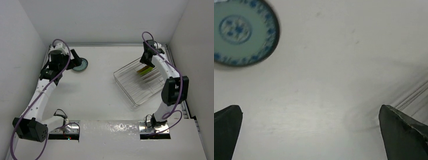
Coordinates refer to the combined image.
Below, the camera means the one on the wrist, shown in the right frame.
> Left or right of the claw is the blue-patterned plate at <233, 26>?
From what I can see, left.
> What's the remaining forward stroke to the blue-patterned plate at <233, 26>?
I'd say 9 in.
